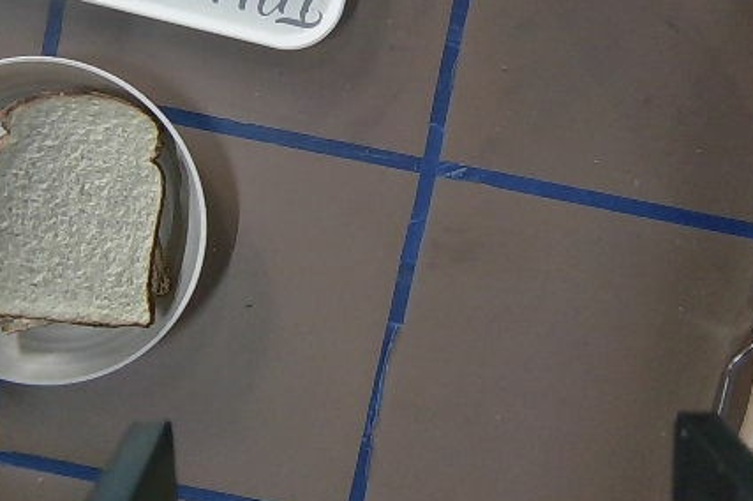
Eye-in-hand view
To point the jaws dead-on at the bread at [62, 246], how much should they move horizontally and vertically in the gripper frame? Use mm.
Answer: left by 188 millimeters; down by 35 millimeters
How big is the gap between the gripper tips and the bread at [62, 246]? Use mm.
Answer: approximately 375 millimeters
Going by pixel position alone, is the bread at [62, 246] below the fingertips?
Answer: no
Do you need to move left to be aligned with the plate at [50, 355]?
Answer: yes
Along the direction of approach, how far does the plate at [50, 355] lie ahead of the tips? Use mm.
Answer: approximately 347 millimeters
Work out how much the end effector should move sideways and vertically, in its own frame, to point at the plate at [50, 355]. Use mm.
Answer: left by 208 millimeters; down by 111 millimeters
